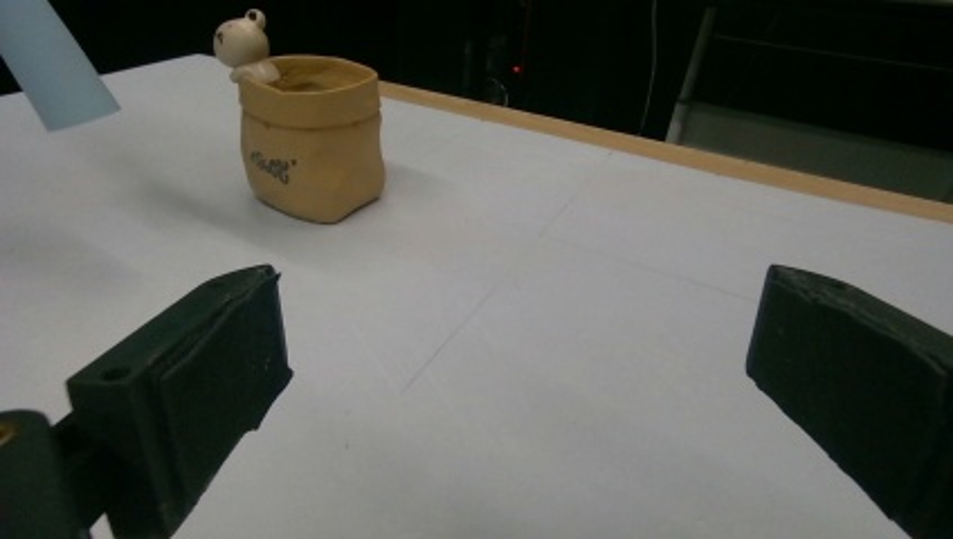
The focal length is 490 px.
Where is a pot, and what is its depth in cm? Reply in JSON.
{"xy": [313, 140], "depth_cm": 25.5}
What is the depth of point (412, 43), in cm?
135.9
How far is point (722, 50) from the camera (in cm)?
142.1
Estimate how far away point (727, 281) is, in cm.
25.2
